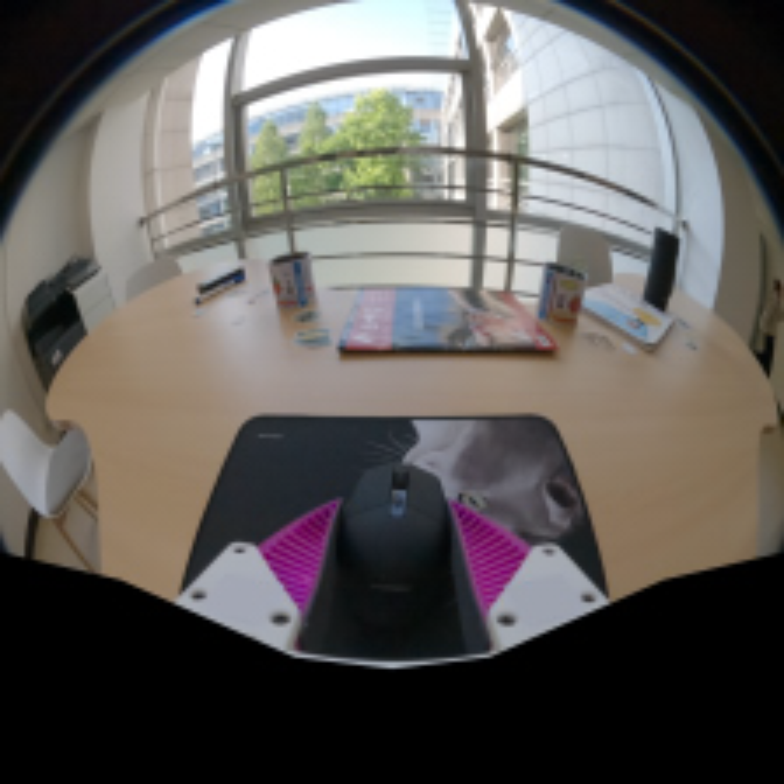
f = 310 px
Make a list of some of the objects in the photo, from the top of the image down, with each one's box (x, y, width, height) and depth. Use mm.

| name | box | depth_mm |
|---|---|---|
| white chair | [556, 224, 56, 63] | 1112 |
| printed mug | [270, 252, 45, 56] | 457 |
| printed mug | [539, 262, 49, 60] | 387 |
| white paper booklet | [581, 284, 91, 66] | 429 |
| black mouse pad | [182, 416, 424, 176] | 222 |

